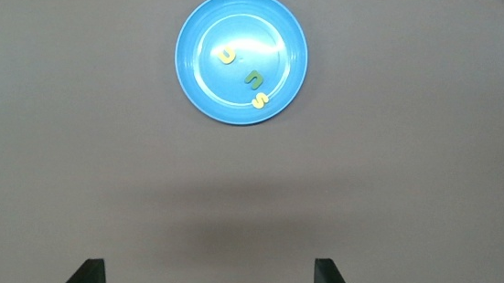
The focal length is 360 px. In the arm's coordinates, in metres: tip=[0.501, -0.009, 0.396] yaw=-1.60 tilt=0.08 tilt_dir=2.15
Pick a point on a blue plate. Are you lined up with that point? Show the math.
Blue plate: pixel (241, 50)
Spot straight below the gripper: (243, 138)
Error right in the image ≈ 0.001 m
Error up in the image ≈ 0.136 m
Image right, in the arm's axes = (cos(yaw), sin(yaw)) = (cos(-1.60), sin(-1.60)) = (-0.029, -1.000)
Image up, in the arm's axes = (-sin(yaw), cos(yaw)) = (1.000, -0.029)
Move = error right · image right + error up · image up = 0.001 · (-0.029, -1.000) + 0.136 · (1.000, -0.029) = (0.136, -0.005) m
New position = tip + move = (0.501, -0.009) + (0.136, -0.005) = (0.637, -0.014) m
Length of the move = √(0.136² + (-0.005)²) = 0.136 m
Lined up (within 0.02 m)? 0.136 ≥ 0.02, so no
